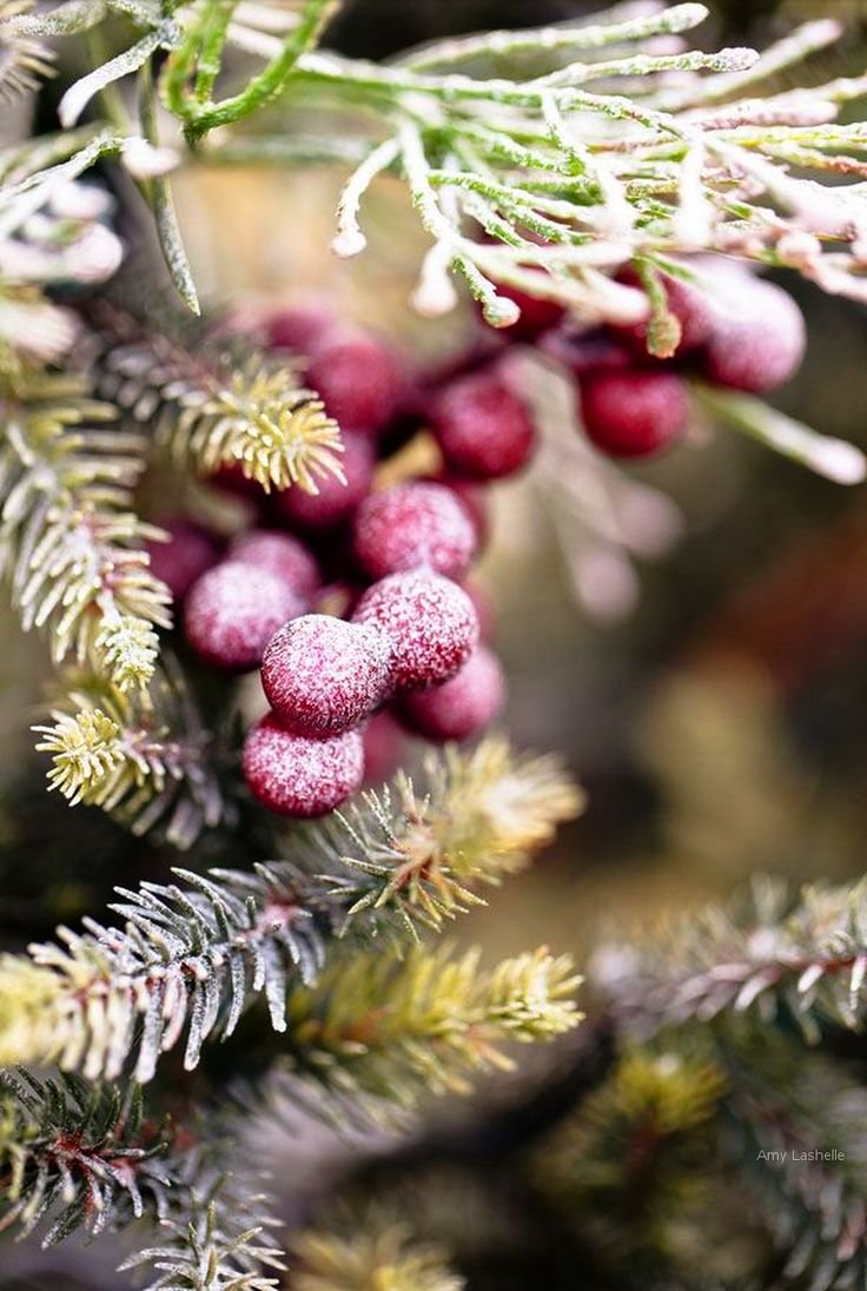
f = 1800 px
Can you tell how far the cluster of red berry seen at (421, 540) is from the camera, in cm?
Approx. 14.4 cm
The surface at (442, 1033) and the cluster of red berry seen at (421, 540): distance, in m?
Approx. 0.039 m
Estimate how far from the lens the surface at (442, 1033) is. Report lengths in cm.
Approx. 14.1 cm
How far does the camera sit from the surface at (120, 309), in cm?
Approx. 16.0 cm
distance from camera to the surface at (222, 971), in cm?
Approx. 13.2 cm
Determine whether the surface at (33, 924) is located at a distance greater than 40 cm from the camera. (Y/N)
N
